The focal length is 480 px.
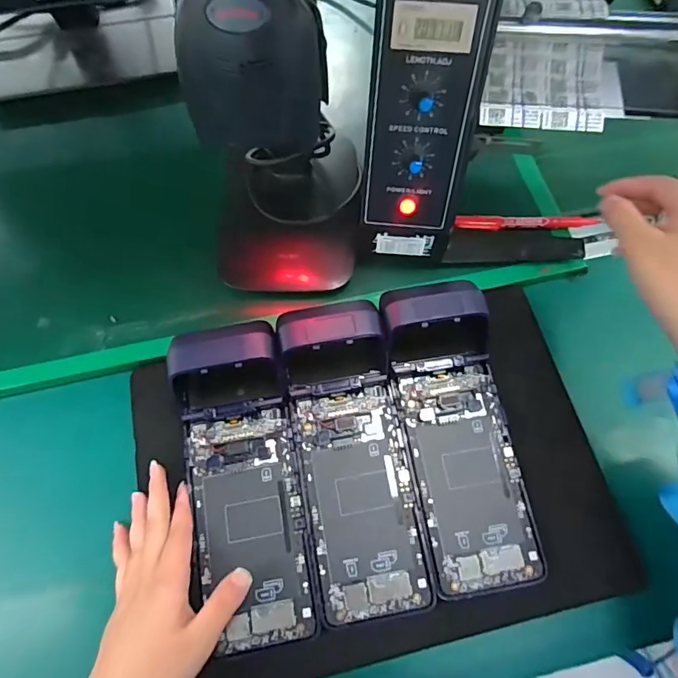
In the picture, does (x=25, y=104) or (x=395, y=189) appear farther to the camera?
(x=25, y=104)

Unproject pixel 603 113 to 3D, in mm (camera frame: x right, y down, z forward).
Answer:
(173, -148, 314)

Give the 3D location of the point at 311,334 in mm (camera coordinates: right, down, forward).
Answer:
(-20, -3, 358)

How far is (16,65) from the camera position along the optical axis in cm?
52.9

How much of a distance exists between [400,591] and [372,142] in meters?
0.309

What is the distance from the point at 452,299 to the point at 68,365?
0.312 m

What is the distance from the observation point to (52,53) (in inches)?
21.48

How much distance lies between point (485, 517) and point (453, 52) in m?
0.308

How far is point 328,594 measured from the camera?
0.326 metres

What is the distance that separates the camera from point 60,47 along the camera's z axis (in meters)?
0.543

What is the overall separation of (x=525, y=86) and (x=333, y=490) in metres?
0.308

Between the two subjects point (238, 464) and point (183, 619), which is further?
point (238, 464)

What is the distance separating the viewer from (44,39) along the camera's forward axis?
0.535m

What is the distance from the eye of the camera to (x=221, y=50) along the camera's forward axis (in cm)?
21.8

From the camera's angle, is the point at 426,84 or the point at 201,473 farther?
the point at 201,473

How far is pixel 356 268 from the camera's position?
416mm

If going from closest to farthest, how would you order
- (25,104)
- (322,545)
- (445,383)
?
(322,545), (445,383), (25,104)

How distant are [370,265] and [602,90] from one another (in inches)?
8.02

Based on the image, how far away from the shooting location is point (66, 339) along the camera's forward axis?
0.409 metres

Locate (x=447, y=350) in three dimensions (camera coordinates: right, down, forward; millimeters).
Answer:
(87, 9, 387)

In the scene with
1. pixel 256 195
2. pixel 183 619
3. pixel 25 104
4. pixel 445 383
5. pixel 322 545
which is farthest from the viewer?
pixel 25 104

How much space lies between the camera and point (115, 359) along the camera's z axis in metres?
0.393

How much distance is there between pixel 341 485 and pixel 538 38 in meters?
0.338
